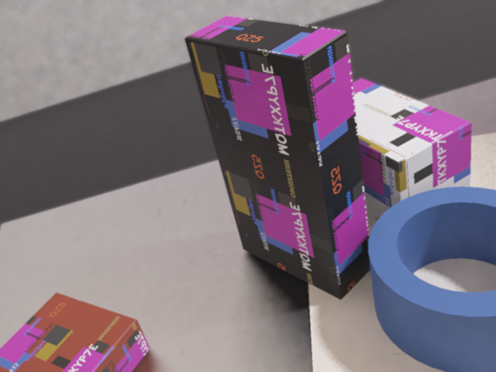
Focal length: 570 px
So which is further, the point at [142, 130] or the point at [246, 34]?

The point at [142, 130].

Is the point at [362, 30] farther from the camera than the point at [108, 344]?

yes

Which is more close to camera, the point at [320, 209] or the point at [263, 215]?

The point at [320, 209] is closest.

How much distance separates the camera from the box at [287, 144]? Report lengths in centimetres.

Around 32.1 centimeters.

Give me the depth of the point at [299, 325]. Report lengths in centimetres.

It's 36.4 centimeters away.

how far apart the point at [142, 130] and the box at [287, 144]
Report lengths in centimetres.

It's about 215.6 centimeters.

